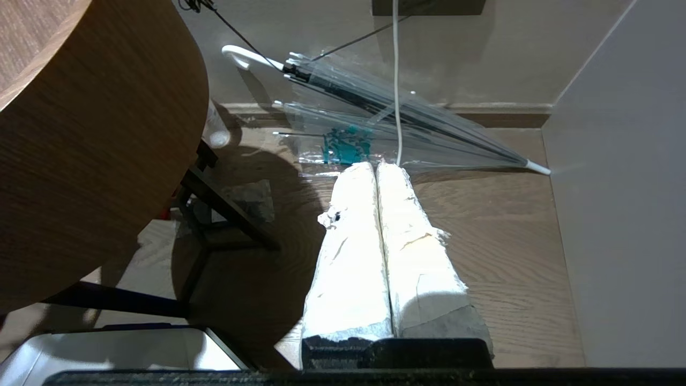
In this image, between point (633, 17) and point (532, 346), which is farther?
point (532, 346)

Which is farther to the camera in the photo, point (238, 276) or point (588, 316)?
point (238, 276)

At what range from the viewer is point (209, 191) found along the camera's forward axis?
442 mm

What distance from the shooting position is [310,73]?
2.098 ft

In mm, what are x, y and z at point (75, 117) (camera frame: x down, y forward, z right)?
(-51, 219, -172)

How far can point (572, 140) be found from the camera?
2.216ft

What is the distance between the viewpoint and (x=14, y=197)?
8.30 inches

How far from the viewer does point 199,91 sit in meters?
0.34

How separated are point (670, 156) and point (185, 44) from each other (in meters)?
0.59

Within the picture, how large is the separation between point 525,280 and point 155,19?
2.414 feet

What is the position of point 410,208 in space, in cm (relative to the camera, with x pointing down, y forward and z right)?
(0.3, 8.8, 1.7)

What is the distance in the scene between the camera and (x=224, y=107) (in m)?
0.85

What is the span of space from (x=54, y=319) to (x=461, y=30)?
99.6 centimetres

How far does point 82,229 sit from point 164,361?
0.879 ft

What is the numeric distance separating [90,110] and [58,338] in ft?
1.35

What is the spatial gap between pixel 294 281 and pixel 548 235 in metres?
0.54

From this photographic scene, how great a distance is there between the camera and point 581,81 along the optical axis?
2.117 feet

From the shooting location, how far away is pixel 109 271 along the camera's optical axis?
2.534 ft

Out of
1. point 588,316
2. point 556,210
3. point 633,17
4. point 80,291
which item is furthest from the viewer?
point 556,210

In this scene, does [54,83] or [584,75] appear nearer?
[54,83]

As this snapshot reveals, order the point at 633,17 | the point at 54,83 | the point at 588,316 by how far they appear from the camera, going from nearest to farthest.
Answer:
the point at 54,83, the point at 633,17, the point at 588,316

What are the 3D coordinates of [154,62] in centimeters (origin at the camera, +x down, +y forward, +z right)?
(-10.5, 27.0, -15.0)

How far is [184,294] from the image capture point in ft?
2.33
